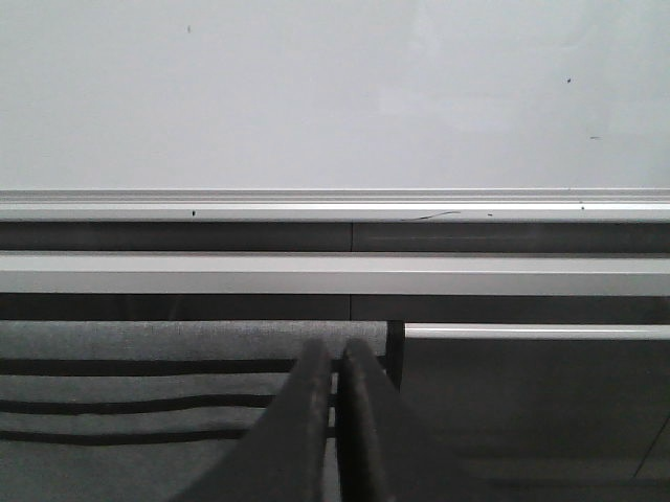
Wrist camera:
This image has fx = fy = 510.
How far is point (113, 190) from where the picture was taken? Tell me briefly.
From the viewpoint of this photo, point (113, 190) is 11.7 inches away.
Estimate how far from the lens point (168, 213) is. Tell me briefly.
From the lens, point (168, 213) is about 11.9 inches away.
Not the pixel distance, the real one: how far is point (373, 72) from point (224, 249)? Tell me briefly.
From point (373, 72) to point (224, 249) it is 5.9 inches.
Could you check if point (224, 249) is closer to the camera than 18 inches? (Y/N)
Y
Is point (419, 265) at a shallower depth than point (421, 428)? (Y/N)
N
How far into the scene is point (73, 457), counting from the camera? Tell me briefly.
Seen from the camera, point (73, 457) lies at a depth of 17.4 inches.
